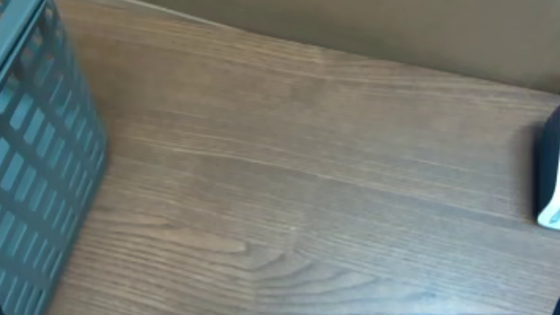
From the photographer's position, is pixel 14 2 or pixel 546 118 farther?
pixel 546 118

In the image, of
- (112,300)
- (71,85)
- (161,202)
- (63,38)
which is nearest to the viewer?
(63,38)

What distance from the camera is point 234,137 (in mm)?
574

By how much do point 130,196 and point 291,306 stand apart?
0.205 m

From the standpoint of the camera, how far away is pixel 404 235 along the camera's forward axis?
1.720ft

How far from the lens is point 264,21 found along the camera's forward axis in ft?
2.069

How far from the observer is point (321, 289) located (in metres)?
0.503

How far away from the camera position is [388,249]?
20.39 inches

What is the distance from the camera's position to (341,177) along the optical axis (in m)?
0.552

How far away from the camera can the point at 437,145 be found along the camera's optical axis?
1.858 feet

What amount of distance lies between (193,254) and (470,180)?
0.987 feet

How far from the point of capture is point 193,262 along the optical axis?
0.515 m

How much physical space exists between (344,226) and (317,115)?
0.132m

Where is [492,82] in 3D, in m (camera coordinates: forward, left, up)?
(0.601, -0.249, 0.088)

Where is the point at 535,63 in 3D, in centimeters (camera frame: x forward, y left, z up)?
(56.0, -27.9, 10.3)

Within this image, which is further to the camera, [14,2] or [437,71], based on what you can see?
[437,71]

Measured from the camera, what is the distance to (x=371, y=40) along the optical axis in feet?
1.986

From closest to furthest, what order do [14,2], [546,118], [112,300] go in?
[14,2]
[112,300]
[546,118]

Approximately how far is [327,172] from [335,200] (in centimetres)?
3.3

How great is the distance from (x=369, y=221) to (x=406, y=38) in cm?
21.6

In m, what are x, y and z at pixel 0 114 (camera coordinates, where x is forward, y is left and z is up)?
(0.312, 0.173, 0.027)

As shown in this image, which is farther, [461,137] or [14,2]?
[461,137]

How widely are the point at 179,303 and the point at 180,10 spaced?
37.1cm
